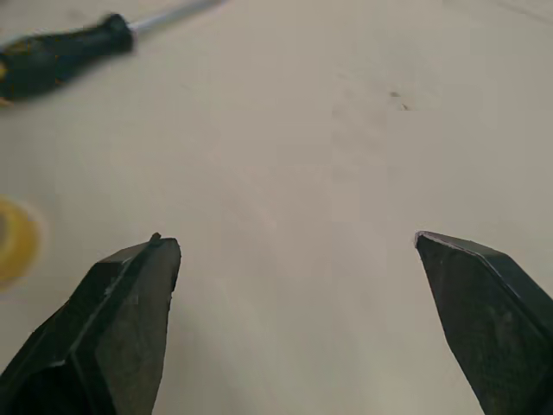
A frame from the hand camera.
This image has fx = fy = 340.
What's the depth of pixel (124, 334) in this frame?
2.4 in
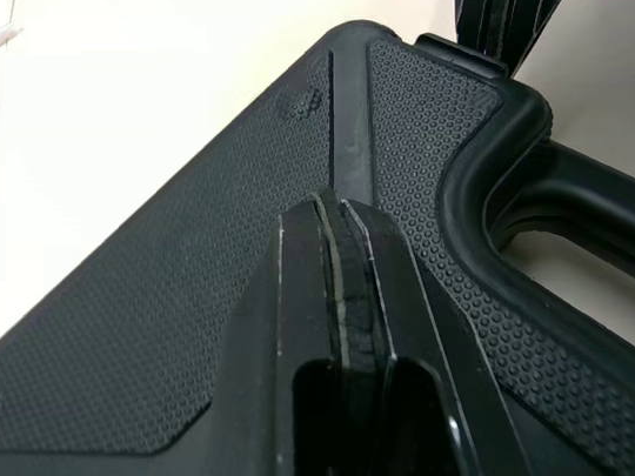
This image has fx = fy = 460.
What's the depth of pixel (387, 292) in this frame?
2.5 in
